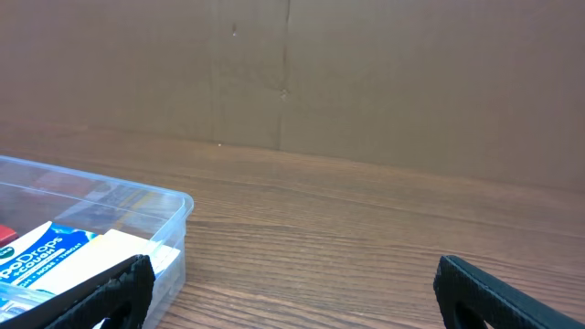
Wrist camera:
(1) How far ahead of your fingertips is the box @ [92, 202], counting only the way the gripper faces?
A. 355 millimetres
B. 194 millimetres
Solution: B. 194 millimetres
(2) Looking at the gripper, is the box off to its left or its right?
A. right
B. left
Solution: B. left
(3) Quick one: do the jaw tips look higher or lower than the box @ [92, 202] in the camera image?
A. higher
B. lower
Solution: B. lower
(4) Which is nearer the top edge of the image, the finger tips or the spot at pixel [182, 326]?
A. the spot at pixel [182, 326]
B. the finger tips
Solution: B. the finger tips
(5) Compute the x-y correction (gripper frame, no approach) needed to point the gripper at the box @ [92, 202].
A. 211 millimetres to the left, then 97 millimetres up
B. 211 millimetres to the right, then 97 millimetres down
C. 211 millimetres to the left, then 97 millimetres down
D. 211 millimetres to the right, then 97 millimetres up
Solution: C. 211 millimetres to the left, then 97 millimetres down
